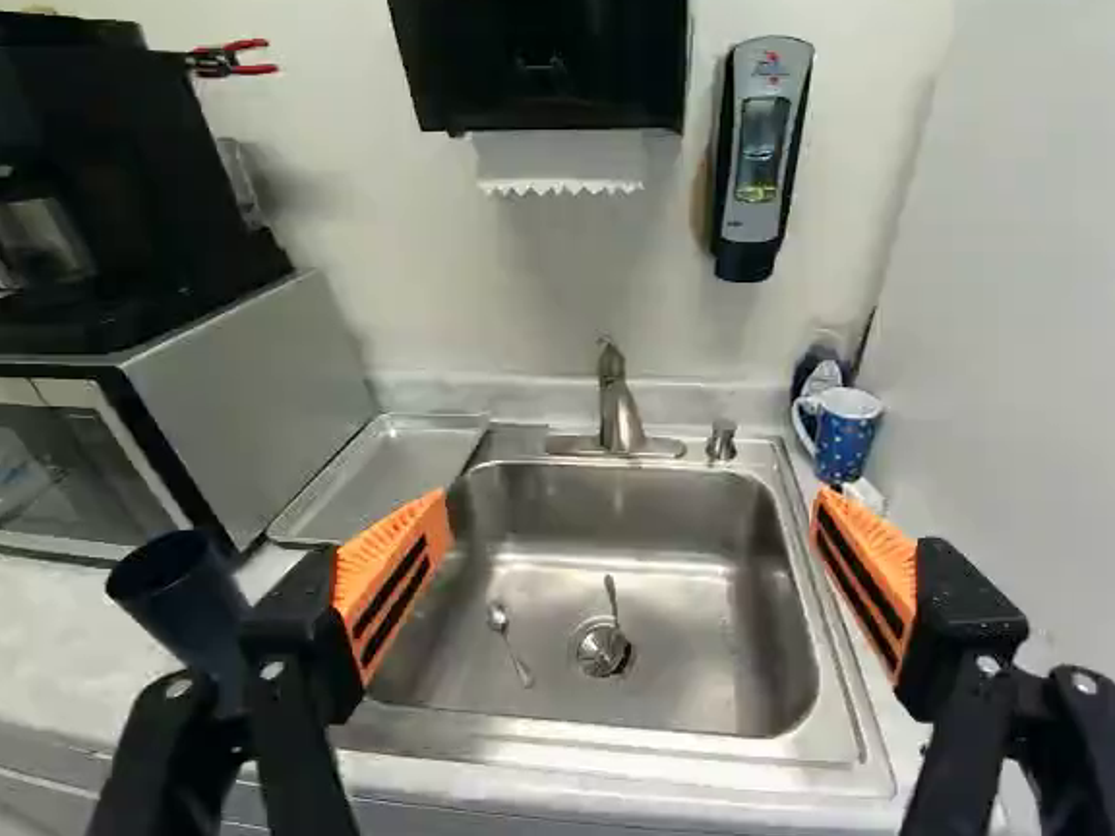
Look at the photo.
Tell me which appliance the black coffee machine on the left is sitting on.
on top of the microwave
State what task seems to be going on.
picking up utensils from a sink
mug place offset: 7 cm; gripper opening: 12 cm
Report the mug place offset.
The mug place offset is 7 cm.
How wide is the soap dispenser seen at (761, 151), for grasping purposes?
Close to 0.110m.
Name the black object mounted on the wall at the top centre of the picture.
a paper towel dispenser
